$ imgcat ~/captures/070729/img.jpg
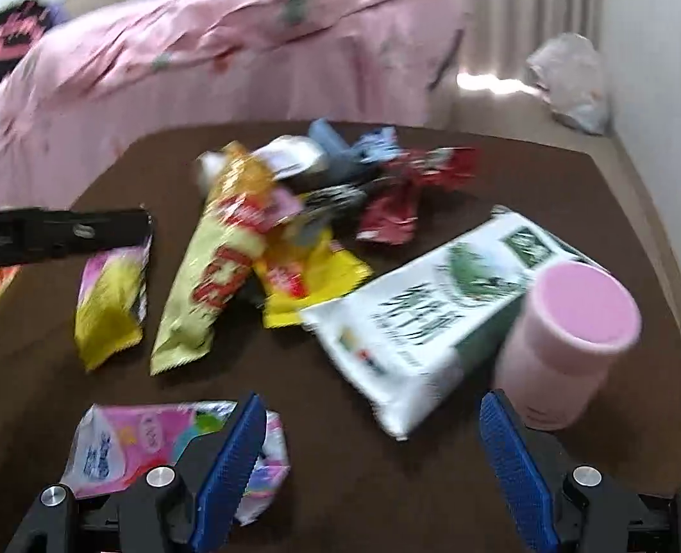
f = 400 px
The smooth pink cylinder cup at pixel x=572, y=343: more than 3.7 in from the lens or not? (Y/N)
Y.

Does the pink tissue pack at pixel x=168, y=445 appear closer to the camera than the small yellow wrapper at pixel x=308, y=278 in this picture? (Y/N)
Y.

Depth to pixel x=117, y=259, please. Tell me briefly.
In camera coordinates, pixel x=117, y=259 has a depth of 9.3 in.

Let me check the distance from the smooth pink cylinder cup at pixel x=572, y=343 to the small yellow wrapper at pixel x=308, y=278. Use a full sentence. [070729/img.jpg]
Between the smooth pink cylinder cup at pixel x=572, y=343 and the small yellow wrapper at pixel x=308, y=278, the distance is 5.8 in.

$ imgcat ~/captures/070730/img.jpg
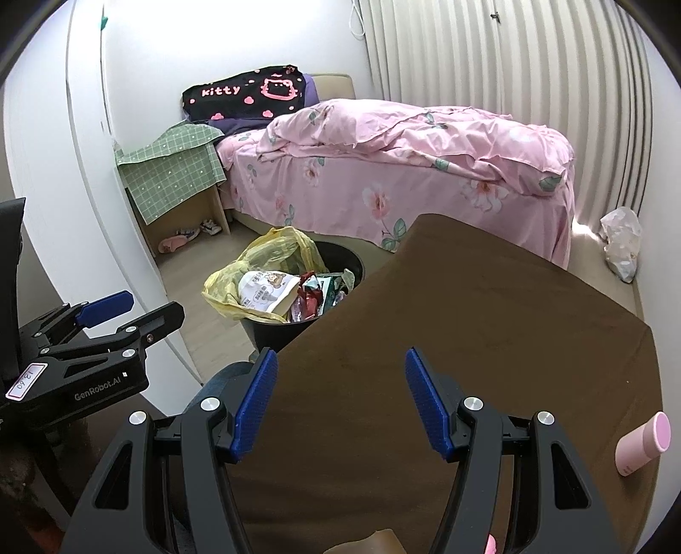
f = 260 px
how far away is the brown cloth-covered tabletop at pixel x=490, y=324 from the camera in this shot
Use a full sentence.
The distance from the camera to the brown cloth-covered tabletop at pixel x=490, y=324 is 10.7 in.

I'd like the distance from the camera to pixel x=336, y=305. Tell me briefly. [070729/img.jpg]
Along the camera's viewing axis, pixel x=336, y=305 is 7.4 in out.

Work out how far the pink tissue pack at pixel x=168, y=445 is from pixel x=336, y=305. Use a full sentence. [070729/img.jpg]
The pink tissue pack at pixel x=168, y=445 and pixel x=336, y=305 sit about 4.1 in from each other.

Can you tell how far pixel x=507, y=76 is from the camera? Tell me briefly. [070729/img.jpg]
The camera is separated from pixel x=507, y=76 by 72.4 in.

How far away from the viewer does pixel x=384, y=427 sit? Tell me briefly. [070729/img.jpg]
The distance from the camera to pixel x=384, y=427 is 6.7 in.

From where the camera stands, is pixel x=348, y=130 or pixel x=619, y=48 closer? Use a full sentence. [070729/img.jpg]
From the camera's viewpoint, the closer of pixel x=348, y=130 and pixel x=619, y=48 is pixel x=348, y=130.

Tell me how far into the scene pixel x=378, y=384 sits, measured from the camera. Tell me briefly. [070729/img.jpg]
The camera sees pixel x=378, y=384 at a depth of 6.2 in.

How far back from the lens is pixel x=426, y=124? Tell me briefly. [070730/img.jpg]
The camera depth at pixel x=426, y=124 is 26.1 in.

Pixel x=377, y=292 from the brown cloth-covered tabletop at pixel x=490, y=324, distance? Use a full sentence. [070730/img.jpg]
Pixel x=377, y=292 and the brown cloth-covered tabletop at pixel x=490, y=324 are 5.7 in apart.

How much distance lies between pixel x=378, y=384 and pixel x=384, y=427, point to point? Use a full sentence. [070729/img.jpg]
Pixel x=384, y=427 lies at a distance from pixel x=378, y=384 of about 1.0 in.

